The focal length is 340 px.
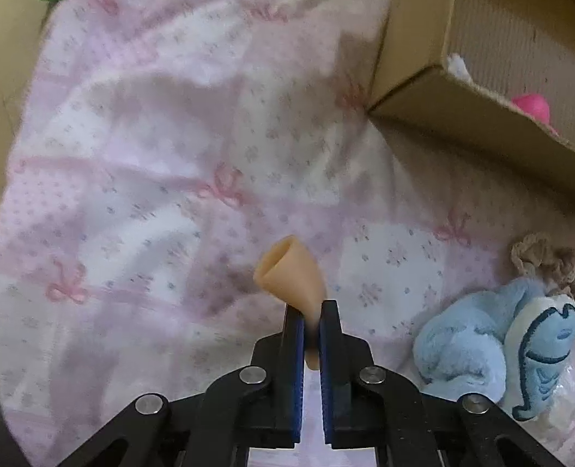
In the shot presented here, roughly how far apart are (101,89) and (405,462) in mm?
207

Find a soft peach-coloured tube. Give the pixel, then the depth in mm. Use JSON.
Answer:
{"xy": [290, 278], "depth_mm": 109}

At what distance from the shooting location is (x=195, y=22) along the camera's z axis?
6.60 inches

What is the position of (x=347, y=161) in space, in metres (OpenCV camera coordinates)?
(0.030, -0.036, 0.164)

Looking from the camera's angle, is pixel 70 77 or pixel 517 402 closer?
pixel 517 402

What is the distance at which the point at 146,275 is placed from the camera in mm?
147

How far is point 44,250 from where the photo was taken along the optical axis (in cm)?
13.1

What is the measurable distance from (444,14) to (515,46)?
0.15 meters

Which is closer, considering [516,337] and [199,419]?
[199,419]

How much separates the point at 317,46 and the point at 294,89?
37mm

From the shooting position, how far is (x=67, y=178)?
0.14m

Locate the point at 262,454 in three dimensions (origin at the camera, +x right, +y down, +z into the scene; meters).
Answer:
(-0.013, 0.101, 0.130)

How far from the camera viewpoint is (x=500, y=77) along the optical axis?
0.17 meters

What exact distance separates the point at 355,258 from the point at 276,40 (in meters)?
0.13

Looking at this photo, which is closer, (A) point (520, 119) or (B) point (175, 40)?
(A) point (520, 119)

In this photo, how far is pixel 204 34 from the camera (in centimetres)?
16.4

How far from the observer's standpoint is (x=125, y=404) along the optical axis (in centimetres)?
13.0

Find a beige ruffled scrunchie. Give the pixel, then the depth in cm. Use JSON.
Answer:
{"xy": [545, 259], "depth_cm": 16.2}

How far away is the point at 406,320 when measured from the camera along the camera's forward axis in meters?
0.15
